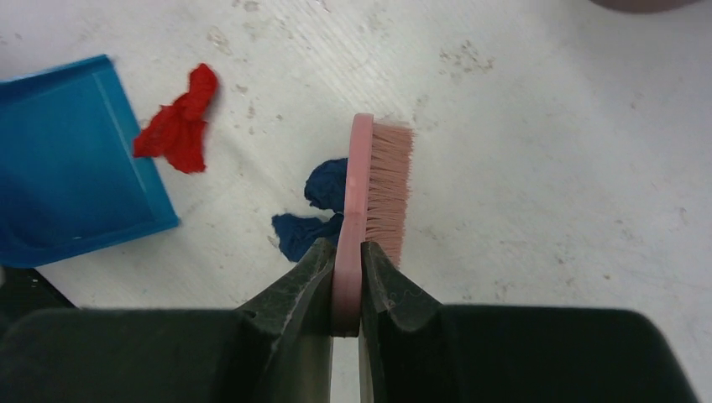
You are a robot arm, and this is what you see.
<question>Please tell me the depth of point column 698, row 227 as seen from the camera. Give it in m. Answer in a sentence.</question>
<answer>It's roughly 0.279 m from the lens.</answer>
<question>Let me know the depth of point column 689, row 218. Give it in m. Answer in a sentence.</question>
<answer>The depth is 0.278 m.</answer>
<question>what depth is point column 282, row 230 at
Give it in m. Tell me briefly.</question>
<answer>Around 0.274 m.</answer>
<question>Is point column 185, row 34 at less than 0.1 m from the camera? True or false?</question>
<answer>false</answer>
